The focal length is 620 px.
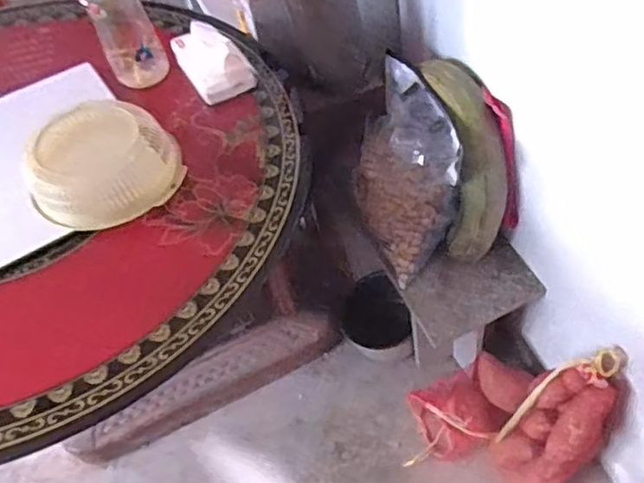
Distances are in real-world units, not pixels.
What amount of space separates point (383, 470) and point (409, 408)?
14.8 cm

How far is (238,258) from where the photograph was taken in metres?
0.931

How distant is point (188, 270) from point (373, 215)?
0.371 meters

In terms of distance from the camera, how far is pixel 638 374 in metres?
0.997

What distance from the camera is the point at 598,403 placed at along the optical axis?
0.993 m

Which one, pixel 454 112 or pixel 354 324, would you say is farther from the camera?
pixel 354 324

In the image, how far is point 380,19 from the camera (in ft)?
4.186

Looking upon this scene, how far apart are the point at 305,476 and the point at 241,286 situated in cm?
64.8

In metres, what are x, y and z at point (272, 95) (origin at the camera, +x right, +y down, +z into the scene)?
(-0.082, -0.255, 1.137)

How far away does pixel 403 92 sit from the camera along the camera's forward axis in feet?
3.823

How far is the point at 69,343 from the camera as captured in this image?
103.6cm

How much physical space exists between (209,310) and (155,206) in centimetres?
21.0

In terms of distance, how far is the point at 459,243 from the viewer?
1.166m

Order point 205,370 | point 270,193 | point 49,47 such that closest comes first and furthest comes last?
1. point 270,193
2. point 49,47
3. point 205,370

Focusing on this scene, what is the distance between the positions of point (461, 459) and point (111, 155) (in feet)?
2.894

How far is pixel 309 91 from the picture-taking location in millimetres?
1166

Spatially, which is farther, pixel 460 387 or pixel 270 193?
pixel 460 387

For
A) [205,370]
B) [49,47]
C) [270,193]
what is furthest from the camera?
[205,370]

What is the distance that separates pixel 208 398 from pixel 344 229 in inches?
19.19

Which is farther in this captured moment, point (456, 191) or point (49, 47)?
point (49, 47)

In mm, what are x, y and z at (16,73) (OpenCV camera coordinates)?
(-537, -299, 1239)

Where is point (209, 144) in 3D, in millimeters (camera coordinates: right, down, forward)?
(-183, -162, 1100)

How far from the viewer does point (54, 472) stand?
137.8cm
